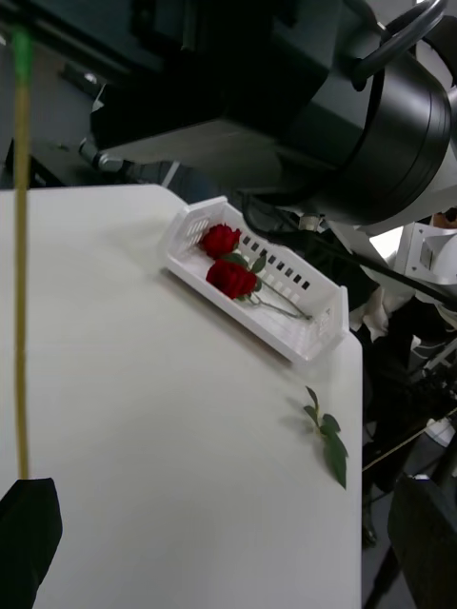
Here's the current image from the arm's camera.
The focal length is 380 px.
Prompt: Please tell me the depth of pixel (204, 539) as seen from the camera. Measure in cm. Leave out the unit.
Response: 34.9

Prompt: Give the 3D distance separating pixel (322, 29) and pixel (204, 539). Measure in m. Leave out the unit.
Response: 0.389

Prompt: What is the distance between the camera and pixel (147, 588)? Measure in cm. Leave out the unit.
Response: 29.2

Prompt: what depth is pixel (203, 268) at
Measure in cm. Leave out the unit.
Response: 78.1

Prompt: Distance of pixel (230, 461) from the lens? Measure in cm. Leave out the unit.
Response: 44.1

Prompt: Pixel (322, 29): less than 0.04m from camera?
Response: No

